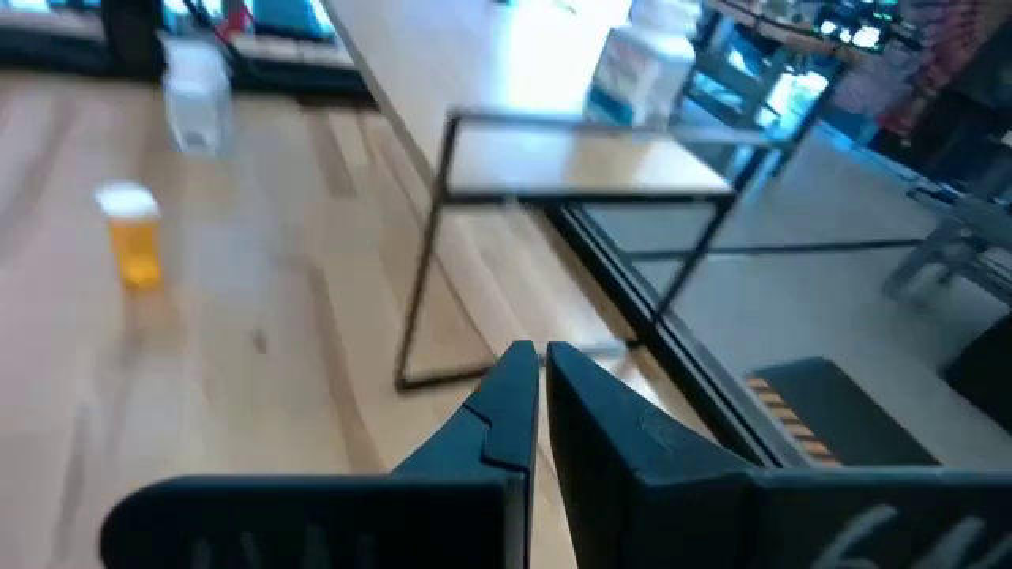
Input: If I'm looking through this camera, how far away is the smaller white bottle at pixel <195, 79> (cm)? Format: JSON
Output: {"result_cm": 41.4}
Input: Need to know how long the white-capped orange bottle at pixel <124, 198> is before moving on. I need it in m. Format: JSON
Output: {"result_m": 0.067}
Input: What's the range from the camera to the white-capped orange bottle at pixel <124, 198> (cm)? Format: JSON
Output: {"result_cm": 29.3}
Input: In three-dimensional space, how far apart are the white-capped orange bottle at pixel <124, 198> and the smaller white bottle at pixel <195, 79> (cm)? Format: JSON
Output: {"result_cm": 17.0}
